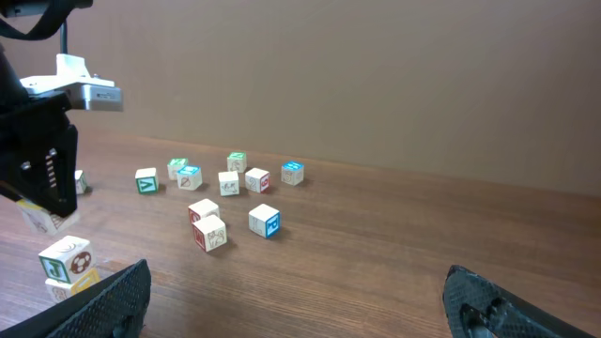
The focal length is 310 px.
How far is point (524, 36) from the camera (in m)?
0.472
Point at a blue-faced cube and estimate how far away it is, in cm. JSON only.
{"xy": [264, 215], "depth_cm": 39.9}
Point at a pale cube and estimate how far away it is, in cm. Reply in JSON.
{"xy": [68, 258], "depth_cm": 27.8}
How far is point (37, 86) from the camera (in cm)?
23.0
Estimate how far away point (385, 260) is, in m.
0.371
